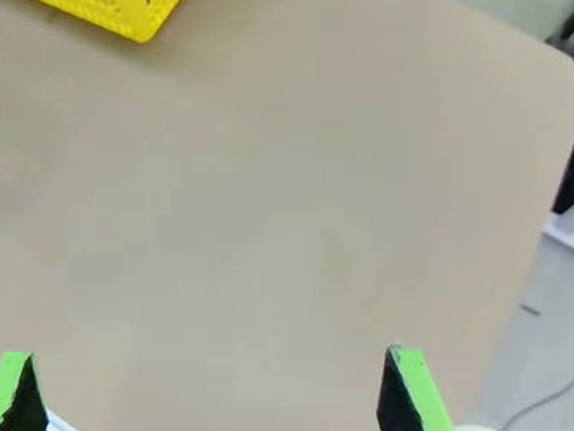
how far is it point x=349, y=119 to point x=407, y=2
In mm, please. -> 167 millimetres
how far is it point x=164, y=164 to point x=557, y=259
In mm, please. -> 1256 millimetres
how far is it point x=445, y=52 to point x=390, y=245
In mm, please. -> 226 millimetres
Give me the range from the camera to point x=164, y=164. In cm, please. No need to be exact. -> 61 centimetres
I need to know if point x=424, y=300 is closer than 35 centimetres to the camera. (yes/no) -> no
